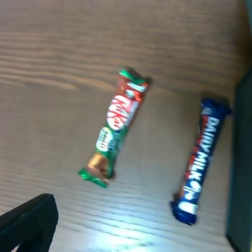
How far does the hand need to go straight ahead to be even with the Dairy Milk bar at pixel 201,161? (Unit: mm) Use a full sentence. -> The fingertips would come level with the Dairy Milk bar at pixel 201,161 after a forward move of 137 millimetres.
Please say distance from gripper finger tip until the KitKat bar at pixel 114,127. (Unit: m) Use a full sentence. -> The gap between the jaw tips and the KitKat bar at pixel 114,127 is about 0.181 metres.
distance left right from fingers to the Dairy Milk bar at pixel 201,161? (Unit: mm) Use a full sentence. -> The sideways correction needed to align the end effector with the Dairy Milk bar at pixel 201,161 is 46 millimetres right.
